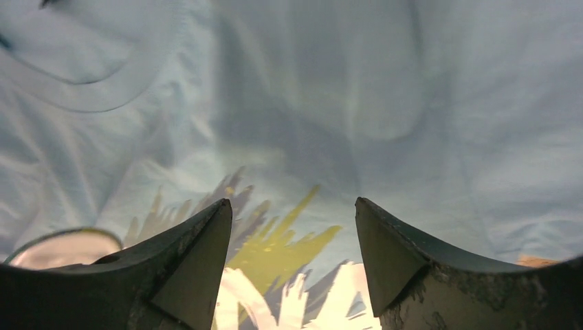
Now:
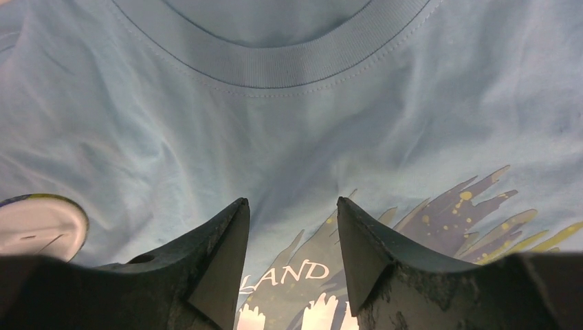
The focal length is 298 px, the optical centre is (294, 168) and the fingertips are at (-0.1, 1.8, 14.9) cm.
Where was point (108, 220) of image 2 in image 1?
[17, 211]
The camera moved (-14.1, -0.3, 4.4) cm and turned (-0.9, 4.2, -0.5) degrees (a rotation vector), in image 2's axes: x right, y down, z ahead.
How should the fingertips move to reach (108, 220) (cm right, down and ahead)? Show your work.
Same point in image 1: (17, 211)
Lens distortion: small
With the camera's turn undone = (17, 211) rotated by (0.9, -4.2, 0.5) degrees = (-26, 207)
Shift in x = -26 - 108 = -134 px
Pixels from centre = -26 - 294 = -320 px
Depth = (focal length * move right - pixels from centre * move ahead) / shift = (298 * (-14.1) - (-320) * 4.4) / (-134) = (-4201.8 - (-1408)) / (-134) = -2793.8 / (-134) = 20.8 cm
Right of the camera = (x - centre x) * depth / focal length = (108 - 294) * 20.8 / 298 = -13.0 cm
Down from the camera = (y - centre y) * depth / focal length = (220 - 168) * 20.8 / 298 = 3.6 cm
Offset = (right, down, depth) - fingertips = (-13.0, 3.6, 20.8) - (-0.1, 1.8, 14.9) = (-12.9, 1.8, 5.9) cm
Between the fingers? no
